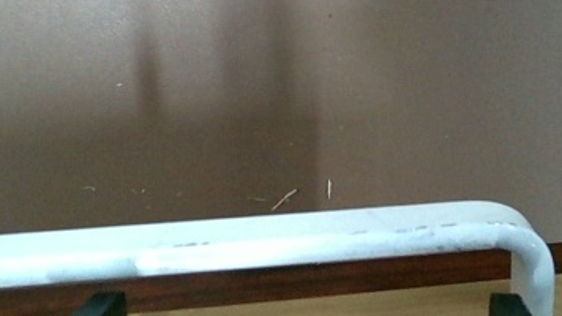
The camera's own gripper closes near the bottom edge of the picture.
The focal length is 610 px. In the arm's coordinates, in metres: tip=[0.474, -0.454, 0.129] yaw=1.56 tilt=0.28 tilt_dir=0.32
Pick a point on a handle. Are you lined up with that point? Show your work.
Handle: at (202, 247)
Spot straight below the gripper: (310, 311)
Gap right in the image ~ -0.024 m
Gap up in the image ~ 0.032 m
Image right, in the arm's axes = (cos(yaw), sin(yaw)) = (cos(1.56), sin(1.56)) = (0.011, 1.000)
Image up, in the arm's axes = (-sin(yaw), cos(yaw)) = (-1.000, 0.011)
Move = gap right * image right + gap up * image up = -0.024 * (0.011, 1.000) + 0.032 * (-1.000, 0.011) = (-0.032, -0.024) m
Goal = tip + move = (0.474, -0.454) + (-0.032, -0.024) = (0.442, -0.478) m
Distance to move = sqrt((-0.032)**2 + (-0.024)**2) = 0.040 m
Lined up (within 0.02 m)? 0.040 >= 0.02, so no
